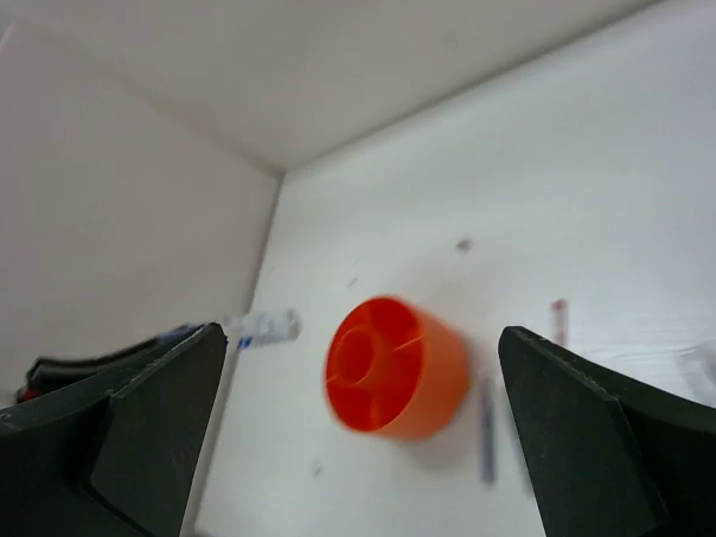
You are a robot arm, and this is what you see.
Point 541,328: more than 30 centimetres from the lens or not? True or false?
true
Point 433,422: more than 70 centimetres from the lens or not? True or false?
false
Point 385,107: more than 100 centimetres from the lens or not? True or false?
false
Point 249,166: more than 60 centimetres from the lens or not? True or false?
true
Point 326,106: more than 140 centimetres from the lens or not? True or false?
false
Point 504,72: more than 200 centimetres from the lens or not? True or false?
false
